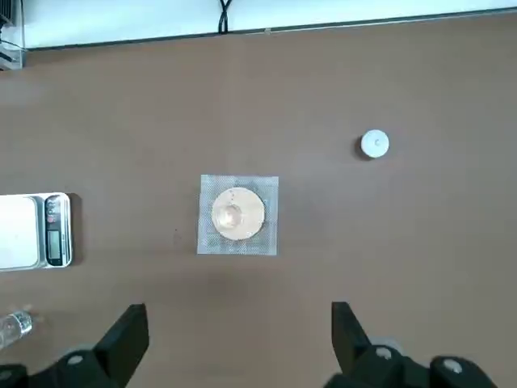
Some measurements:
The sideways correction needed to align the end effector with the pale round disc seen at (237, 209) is 2.7 centimetres to the left.
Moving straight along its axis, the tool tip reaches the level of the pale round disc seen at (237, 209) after 33.5 centimetres.
